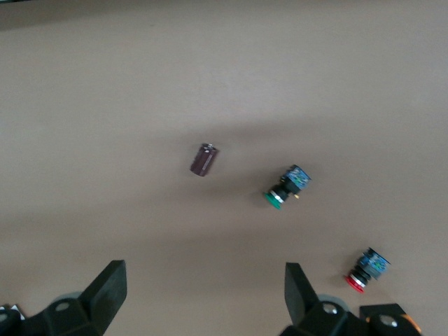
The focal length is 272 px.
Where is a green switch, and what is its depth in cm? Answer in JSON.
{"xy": [287, 188], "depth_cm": 46.4}
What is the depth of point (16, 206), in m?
0.511
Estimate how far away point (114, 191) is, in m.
0.499
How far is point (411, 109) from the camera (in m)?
0.454
